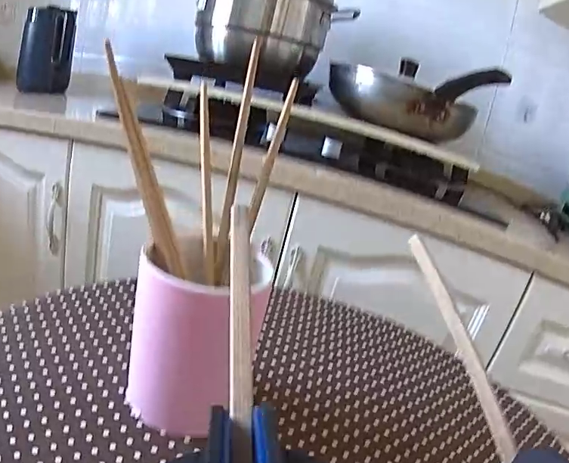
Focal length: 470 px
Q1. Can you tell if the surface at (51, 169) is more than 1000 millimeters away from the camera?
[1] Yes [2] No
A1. [2] No

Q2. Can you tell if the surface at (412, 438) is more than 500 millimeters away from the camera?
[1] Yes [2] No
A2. [2] No

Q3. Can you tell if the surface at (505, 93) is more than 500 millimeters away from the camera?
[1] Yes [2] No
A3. [1] Yes

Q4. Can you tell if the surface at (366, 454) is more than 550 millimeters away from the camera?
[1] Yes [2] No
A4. [2] No

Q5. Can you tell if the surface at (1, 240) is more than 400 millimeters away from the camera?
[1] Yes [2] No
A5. [1] Yes

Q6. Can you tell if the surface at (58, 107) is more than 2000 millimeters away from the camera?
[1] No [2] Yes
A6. [1] No

